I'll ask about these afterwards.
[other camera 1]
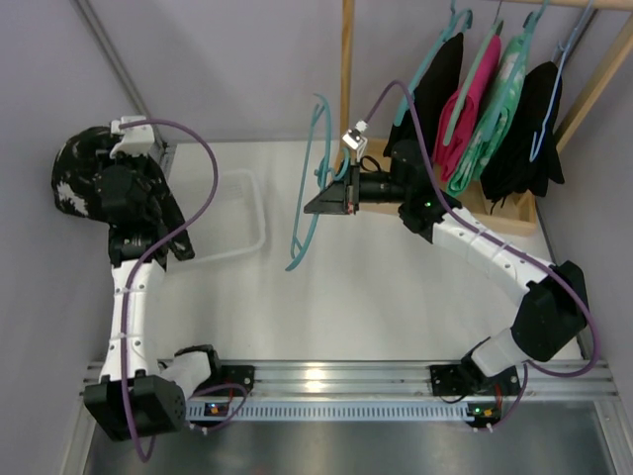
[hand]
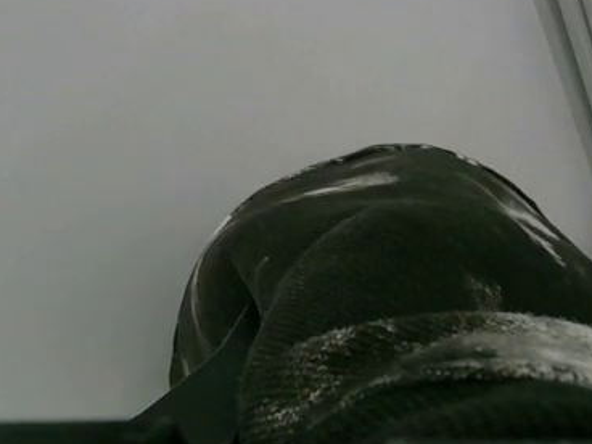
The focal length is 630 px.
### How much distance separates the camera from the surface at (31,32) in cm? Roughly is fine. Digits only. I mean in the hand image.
25

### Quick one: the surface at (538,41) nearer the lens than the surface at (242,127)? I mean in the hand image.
no

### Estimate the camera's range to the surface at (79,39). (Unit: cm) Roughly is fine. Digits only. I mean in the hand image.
26

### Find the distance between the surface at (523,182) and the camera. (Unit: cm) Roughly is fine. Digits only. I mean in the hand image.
51

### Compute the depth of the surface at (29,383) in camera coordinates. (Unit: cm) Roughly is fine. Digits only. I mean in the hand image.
26

